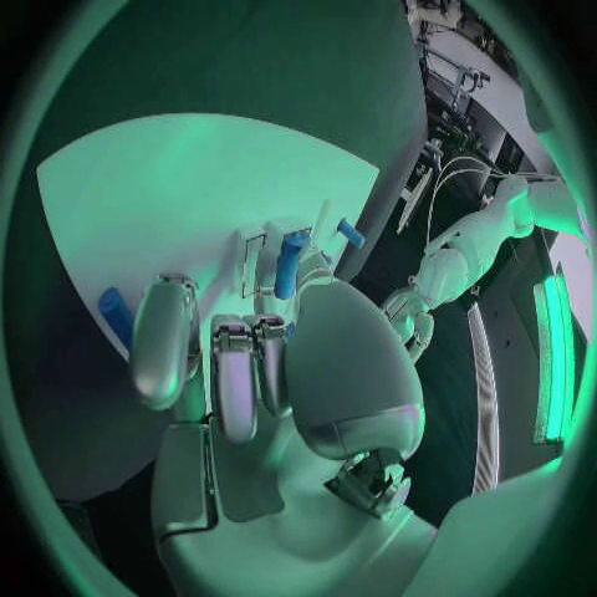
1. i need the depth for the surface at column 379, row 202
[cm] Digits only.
37.1
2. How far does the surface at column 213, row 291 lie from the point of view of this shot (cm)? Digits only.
13.8
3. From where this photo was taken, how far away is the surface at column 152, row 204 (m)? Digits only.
0.064
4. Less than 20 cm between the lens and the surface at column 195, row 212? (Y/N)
Y
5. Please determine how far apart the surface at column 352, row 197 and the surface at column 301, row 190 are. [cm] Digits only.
12.8
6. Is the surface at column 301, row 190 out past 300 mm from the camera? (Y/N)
N
